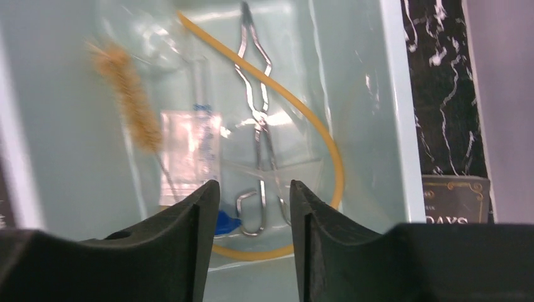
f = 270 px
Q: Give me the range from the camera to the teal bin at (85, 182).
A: About 177 mm.
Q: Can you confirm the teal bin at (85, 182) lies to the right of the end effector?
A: No.
